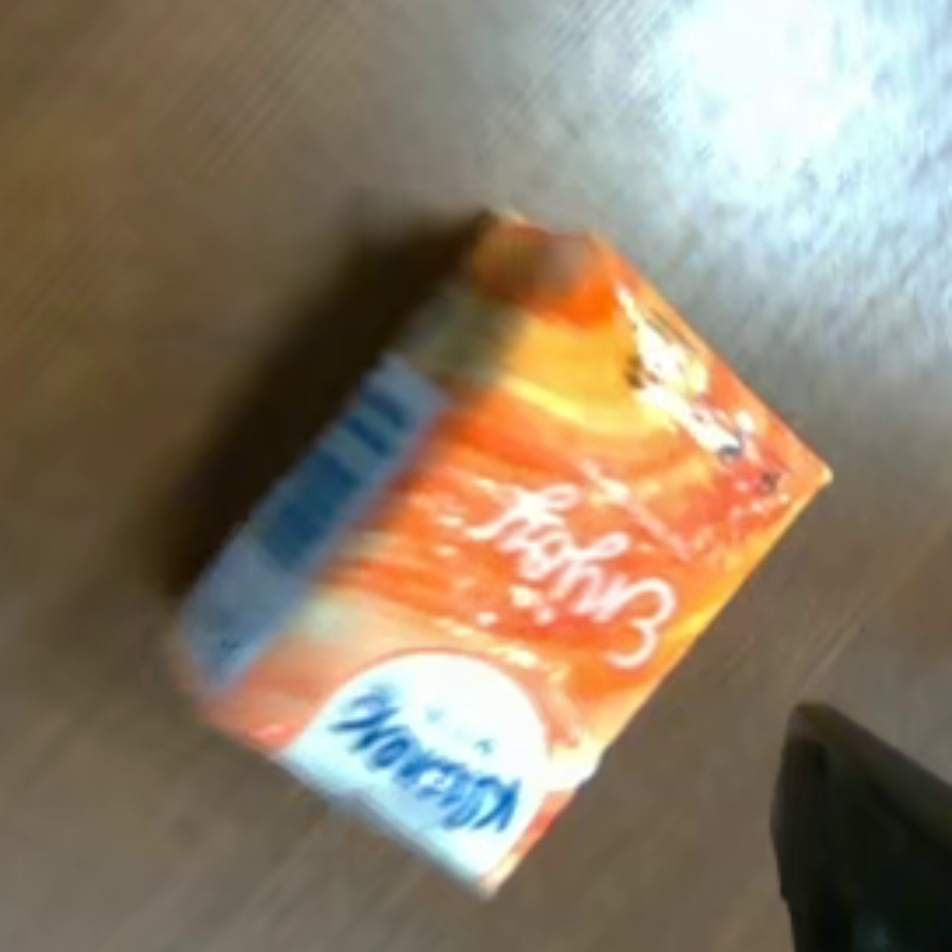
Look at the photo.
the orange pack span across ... 0.072 metres
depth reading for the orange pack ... 0.135 metres
